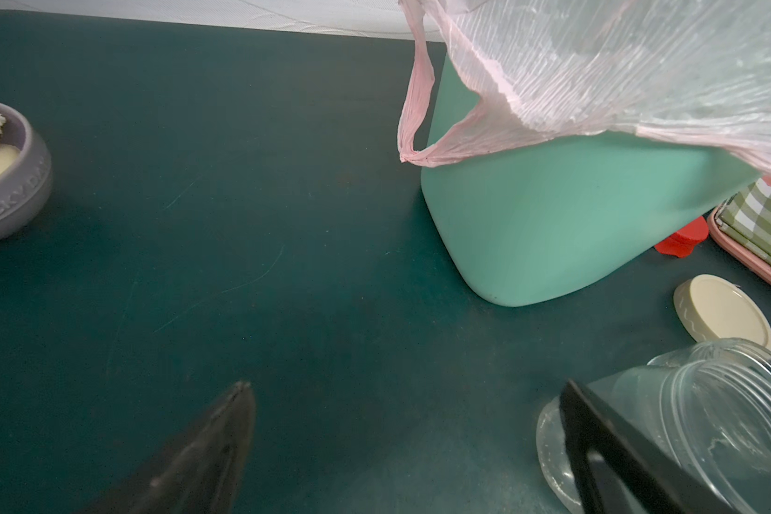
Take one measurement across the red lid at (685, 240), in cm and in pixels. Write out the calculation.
Real size: about 5.4 cm
Endpoints: (666, 254), (707, 226)
Size in the image = sqrt((707 - 666)^2 + (254 - 226)^2) = 50 px
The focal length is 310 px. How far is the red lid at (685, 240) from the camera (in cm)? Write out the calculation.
Depth = focal length * real size / size in the image = 310 * 5.4 / 50 = 33.5 cm
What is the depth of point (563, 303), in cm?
30.1
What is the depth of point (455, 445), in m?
0.221
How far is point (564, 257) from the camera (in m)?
0.211
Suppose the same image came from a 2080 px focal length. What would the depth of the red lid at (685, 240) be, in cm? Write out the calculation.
Depth = focal length * real size / size in the image = 2080 * 5.4 / 50 = 224.6 cm
